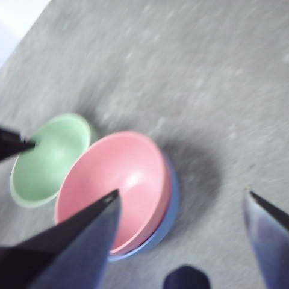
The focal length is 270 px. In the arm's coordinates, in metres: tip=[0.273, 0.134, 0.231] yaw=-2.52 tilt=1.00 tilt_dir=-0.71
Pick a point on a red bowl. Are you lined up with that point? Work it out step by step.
Red bowl: at (120, 181)
Spot straight below the gripper: (247, 270)
Offset right in the image ≈ -0.159 m
Offset up in the image ≈ 0.118 m
Image right, in the arm's axes = (cos(yaw), sin(yaw)) = (cos(-2.52), sin(-2.52)) = (-0.813, -0.582)
Image up, in the arm's axes = (-sin(yaw), cos(yaw)) = (0.582, -0.813)
Move = offset right × image right + offset up × image up = -0.159 × (-0.813, -0.582) + 0.118 × (0.582, -0.813) = (0.198, -0.003) m
Goal = tip + move = (0.273, 0.134) + (0.198, -0.003) = (0.471, 0.131) m
Length of the move = √(0.198² + (-0.003)²) = 0.198 m
Lined up (within 0.02 m)? 0.198 ≥ 0.02, so no
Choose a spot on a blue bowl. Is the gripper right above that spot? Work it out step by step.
Blue bowl: at (166, 220)
Spot straight below the gripper: (247, 270)
Offset right in the image ≈ -0.074 m
Offset up in the image ≈ 0.044 m
Image right, in the arm's axes = (cos(yaw), sin(yaw)) = (cos(-2.52), sin(-2.52)) = (-0.813, -0.582)
Image up, in the arm's axes = (-sin(yaw), cos(yaw)) = (0.582, -0.813)
Move = offset right × image right + offset up × image up = -0.074 × (-0.813, -0.582) + 0.044 × (0.582, -0.813) = (0.086, 0.007) m
Goal = tip + move = (0.273, 0.134) + (0.086, 0.007) = (0.359, 0.141) m
Length of the move = √(0.086² + 0.007²) = 0.086 m
Lined up (within 0.02 m)? 0.086 ≥ 0.02, so no
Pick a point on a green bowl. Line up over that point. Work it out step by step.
Green bowl: at (48, 156)
Spot straight below the gripper: (247, 270)
Offset right in the image ≈ -0.312 m
Offset up in the image ≈ 0.189 m
Image right, in the arm's axes = (cos(yaw), sin(yaw)) = (cos(-2.52), sin(-2.52)) = (-0.813, -0.582)
Image up, in the arm's axes = (-sin(yaw), cos(yaw)) = (0.582, -0.813)
Move = offset right × image right + offset up × image up = -0.312 × (-0.813, -0.582) + 0.189 × (0.582, -0.813) = (0.364, 0.028) m
Goal = tip + move = (0.273, 0.134) + (0.364, 0.028) = (0.637, 0.162) m
Length of the move = √(0.364² + 0.028²) = 0.365 m
Lined up already (within 0.02 m)? 0.365 ≥ 0.02, so no
